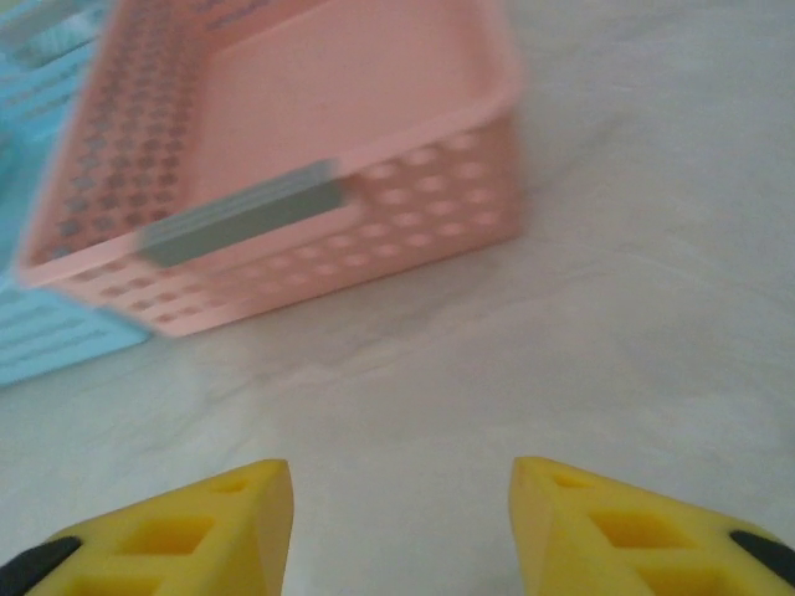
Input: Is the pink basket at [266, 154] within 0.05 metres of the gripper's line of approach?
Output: no
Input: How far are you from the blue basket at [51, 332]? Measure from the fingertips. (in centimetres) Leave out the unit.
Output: 23.2
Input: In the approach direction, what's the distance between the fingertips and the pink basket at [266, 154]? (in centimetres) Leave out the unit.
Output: 25.0
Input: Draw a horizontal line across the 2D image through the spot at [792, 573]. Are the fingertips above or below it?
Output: above
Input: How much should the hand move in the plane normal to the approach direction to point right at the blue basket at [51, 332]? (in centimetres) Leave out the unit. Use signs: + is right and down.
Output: (-17.5, 5.1)
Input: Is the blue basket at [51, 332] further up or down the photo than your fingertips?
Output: up
